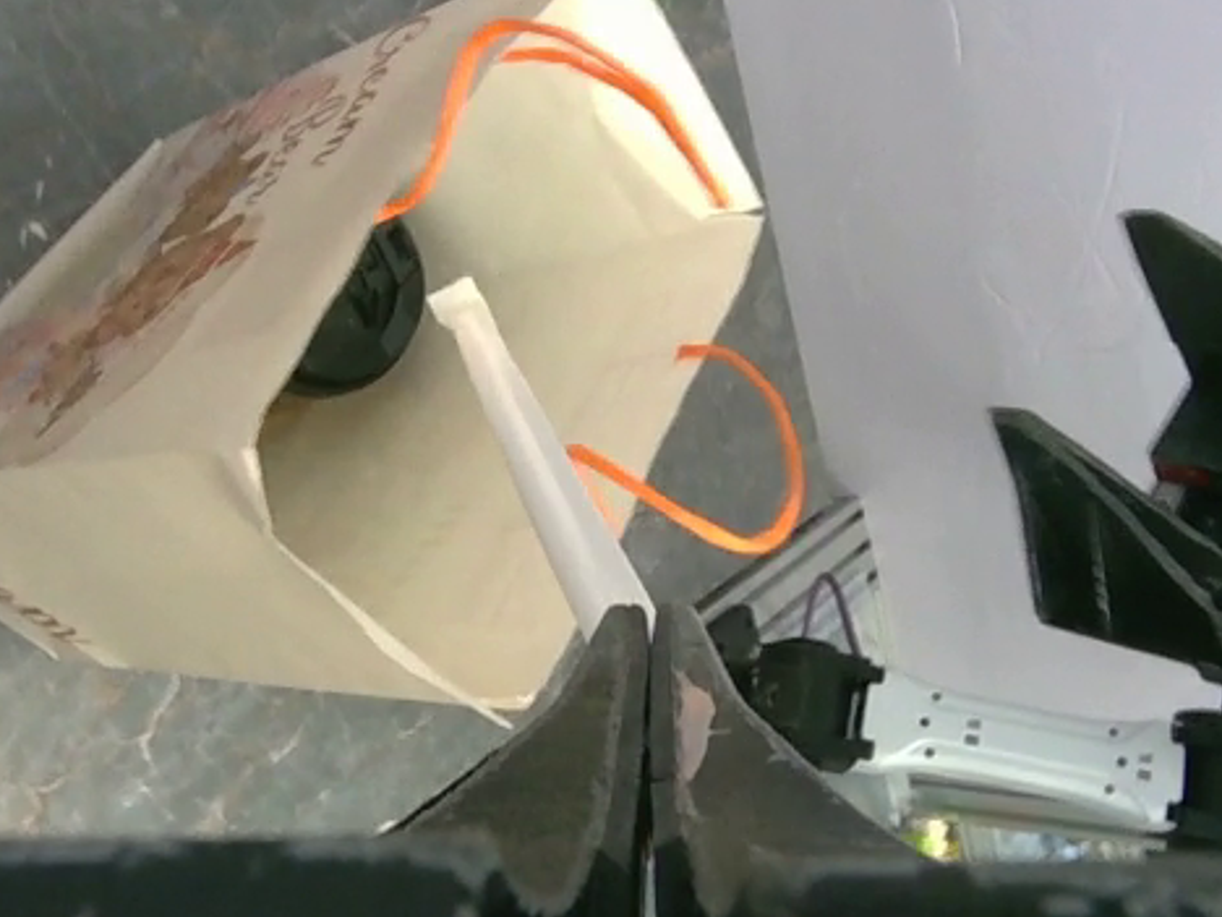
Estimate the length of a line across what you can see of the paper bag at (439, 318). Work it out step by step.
Physical span ~ 29.9 cm
Endpoints: (107, 662), (687, 64)
Span in pixels = sqrt((687 - 107)**2 + (662 - 64)**2) = 833 px
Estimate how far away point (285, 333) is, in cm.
26.1
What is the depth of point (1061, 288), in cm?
86.0
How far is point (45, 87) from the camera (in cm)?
47.6
